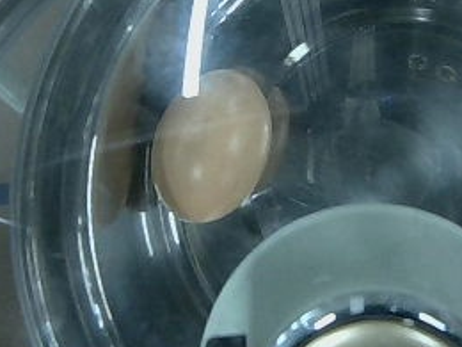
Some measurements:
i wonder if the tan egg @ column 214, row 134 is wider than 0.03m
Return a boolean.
true
